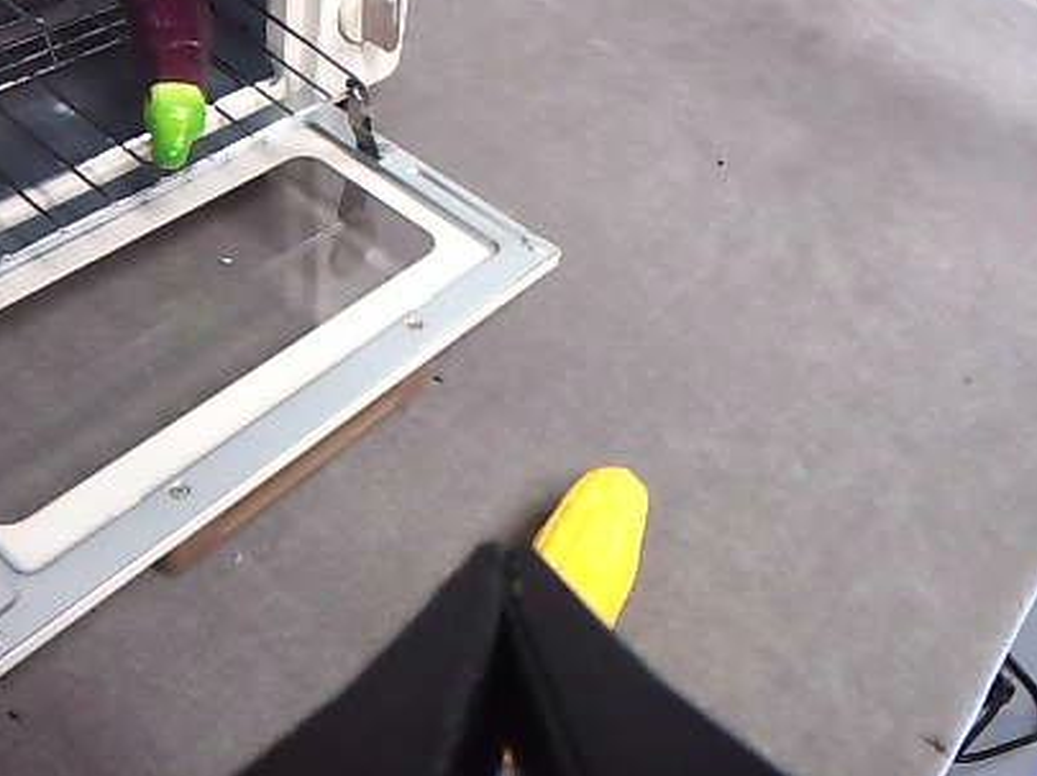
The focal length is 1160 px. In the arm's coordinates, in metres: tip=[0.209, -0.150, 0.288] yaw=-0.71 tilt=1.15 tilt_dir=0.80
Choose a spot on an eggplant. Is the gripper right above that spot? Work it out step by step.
Eggplant: pixel (170, 3)
Spot straight below the gripper: below the picture
Error right in the picture ≈ -0.121 m
Error up in the picture ≈ 0.383 m
Picture right, in the arm's axes = (cos(yaw), sin(yaw)) = (cos(-0.71), sin(-0.71)) = (0.758, -0.652)
Picture up, in the arm's axes = (-sin(yaw), cos(yaw)) = (0.652, 0.758)
Move = error right × picture right + error up × picture up = -0.121 × (0.758, -0.652) + 0.383 × (0.652, 0.758) = (0.158, 0.369) m
Goal = tip + move = (0.209, -0.150) + (0.158, 0.369) = (0.367, 0.219) m
Distance to move = √(0.158² + 0.369²) = 0.401 m
Lined up (within 0.02 m)? 0.401 ≥ 0.02, so no
